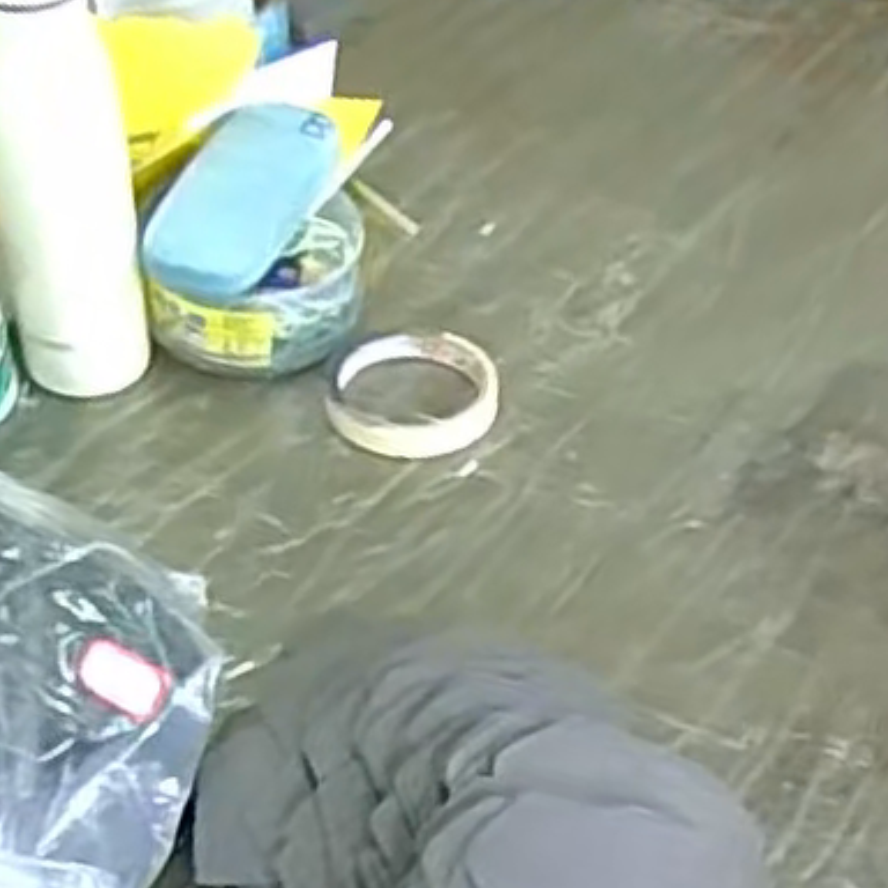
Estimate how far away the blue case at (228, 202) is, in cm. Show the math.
Edges: (313, 110), (170, 290)
Physical size ~ 12.4 cm
Apparent size = sqrt((313 - 170)**2 + (290 - 110)**2) = 230 px
Focal length ~ 1410 px
Distance = focal length * physical size / apparent size = 1410 * 12.4 / 230 = 76.0 cm
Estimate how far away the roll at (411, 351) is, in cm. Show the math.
Edges: (325, 397), (499, 397)
Physical size ~ 9.3 cm
Apparent size = 499 - 325 = 174 px
Distance = focal length * physical size / apparent size = 1410 * 9.3 / 174 = 75.4 cm
